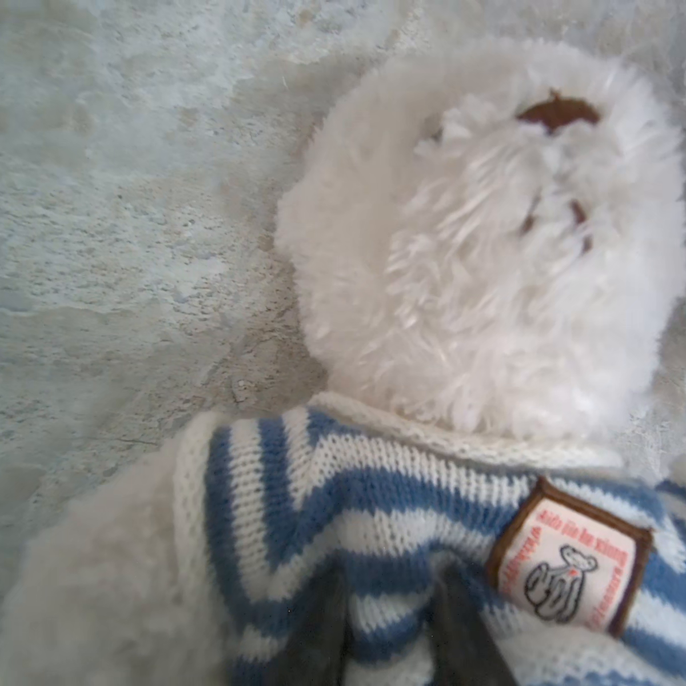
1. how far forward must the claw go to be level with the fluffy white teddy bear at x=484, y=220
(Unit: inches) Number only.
0.8
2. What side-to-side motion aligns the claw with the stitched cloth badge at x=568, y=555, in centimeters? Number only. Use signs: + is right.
3.9
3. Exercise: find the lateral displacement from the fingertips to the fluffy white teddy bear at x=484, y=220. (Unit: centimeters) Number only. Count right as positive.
2.1
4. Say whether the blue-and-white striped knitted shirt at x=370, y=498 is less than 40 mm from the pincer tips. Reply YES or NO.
YES.
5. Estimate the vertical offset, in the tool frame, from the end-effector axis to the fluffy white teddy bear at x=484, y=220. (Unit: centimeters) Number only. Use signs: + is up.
7.7
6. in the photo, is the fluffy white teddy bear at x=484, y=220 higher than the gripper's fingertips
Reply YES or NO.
YES.
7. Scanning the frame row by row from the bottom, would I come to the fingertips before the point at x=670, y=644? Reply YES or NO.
NO.
